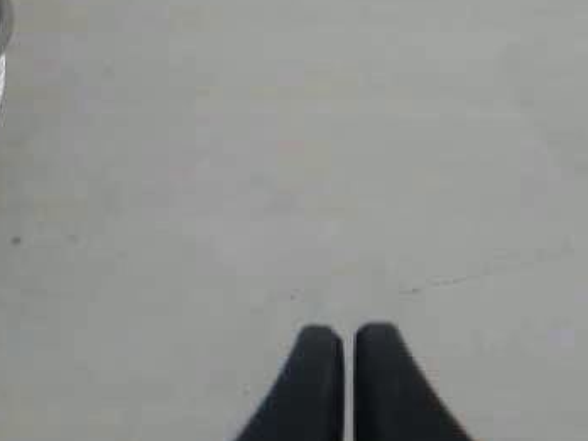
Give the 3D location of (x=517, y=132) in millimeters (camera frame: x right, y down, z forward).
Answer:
(105, -41, 383)

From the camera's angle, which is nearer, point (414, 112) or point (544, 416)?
point (544, 416)

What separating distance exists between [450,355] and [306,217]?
0.294 ft

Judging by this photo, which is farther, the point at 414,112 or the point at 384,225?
the point at 414,112

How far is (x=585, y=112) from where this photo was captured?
1.292 ft

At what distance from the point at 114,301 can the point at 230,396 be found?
63 mm

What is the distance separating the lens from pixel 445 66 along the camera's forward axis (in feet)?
1.42

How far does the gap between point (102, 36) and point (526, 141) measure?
0.25 metres

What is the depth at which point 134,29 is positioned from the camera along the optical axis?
19.01 inches

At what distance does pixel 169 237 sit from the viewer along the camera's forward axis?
34.1 centimetres

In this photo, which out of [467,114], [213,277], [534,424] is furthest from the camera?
[467,114]

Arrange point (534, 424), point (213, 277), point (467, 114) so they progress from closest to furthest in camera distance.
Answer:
point (534, 424) → point (213, 277) → point (467, 114)

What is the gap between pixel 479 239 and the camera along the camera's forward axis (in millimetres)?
330

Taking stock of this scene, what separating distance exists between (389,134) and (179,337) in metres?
0.14

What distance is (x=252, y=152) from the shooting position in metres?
0.38

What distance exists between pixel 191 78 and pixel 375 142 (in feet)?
0.36

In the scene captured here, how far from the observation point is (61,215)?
355 millimetres

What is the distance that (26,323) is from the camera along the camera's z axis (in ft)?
1.02

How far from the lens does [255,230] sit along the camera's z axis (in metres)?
0.34

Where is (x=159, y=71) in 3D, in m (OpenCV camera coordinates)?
(-0.071, -0.079, 0.443)

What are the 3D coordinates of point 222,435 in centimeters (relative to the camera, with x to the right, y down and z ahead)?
(-2.2, 6.7, 27.1)

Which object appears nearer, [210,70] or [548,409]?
[548,409]

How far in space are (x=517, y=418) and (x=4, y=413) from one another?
16.4cm
